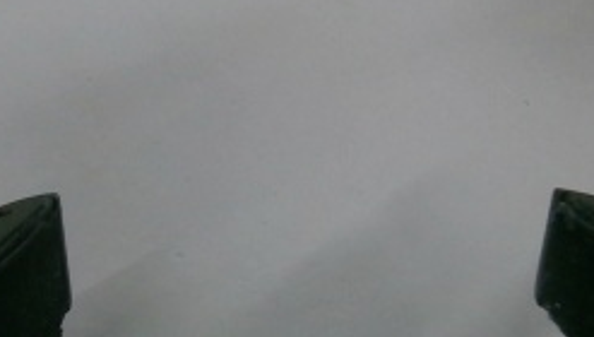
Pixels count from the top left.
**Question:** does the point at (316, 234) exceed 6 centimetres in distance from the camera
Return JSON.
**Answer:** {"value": true}

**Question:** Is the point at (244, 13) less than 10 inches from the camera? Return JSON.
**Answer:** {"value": true}

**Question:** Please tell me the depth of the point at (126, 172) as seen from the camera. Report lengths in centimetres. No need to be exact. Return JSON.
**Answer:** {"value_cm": 13}

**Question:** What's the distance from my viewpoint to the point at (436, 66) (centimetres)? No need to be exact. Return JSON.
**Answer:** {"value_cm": 16}

